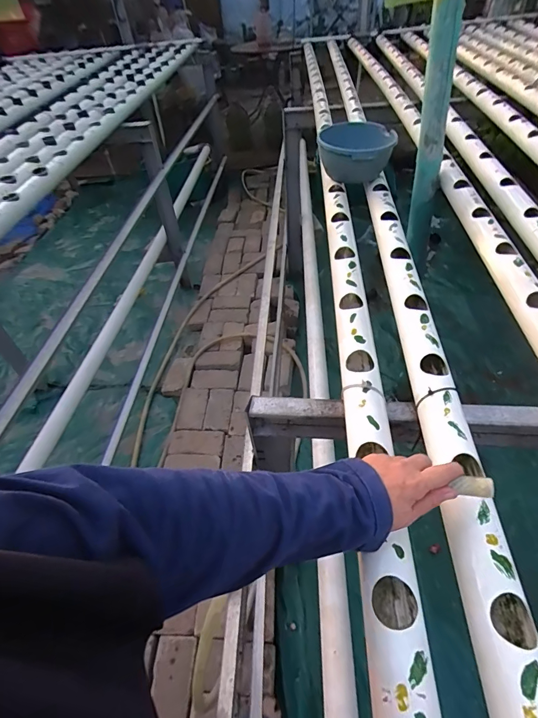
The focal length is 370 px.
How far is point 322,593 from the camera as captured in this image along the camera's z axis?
0.794 meters

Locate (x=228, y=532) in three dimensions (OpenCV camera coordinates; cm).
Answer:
(-3.4, 14.5, 30.7)

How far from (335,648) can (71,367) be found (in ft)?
5.807

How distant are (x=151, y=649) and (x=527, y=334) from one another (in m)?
1.234

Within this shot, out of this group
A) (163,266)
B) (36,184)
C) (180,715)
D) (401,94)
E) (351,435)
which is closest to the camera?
(351,435)

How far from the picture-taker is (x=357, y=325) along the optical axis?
0.637m

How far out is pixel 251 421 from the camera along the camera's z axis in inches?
26.17

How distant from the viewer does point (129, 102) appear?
1.702 m

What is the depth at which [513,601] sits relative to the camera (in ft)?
1.301

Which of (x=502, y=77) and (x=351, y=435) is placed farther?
(x=502, y=77)

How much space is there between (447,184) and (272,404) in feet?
2.616

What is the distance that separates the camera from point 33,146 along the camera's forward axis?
4.375 feet

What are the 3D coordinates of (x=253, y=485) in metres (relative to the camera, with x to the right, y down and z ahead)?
(-0.014, 0.116, 0.338)

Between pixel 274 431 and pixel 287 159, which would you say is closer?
pixel 274 431

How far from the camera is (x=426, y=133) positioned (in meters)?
0.930

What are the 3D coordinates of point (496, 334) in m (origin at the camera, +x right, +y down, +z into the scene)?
(1.122, -0.121, 1.816)

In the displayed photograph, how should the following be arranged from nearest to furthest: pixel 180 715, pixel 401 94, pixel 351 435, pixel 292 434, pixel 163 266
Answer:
pixel 351 435 → pixel 292 434 → pixel 180 715 → pixel 401 94 → pixel 163 266

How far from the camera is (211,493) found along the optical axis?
307mm

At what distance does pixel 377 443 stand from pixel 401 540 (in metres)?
0.120

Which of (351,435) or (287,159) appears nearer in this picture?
(351,435)

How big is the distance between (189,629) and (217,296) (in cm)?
164.9

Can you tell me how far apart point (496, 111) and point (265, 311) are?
3.757 ft

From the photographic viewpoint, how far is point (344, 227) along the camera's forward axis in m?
0.841
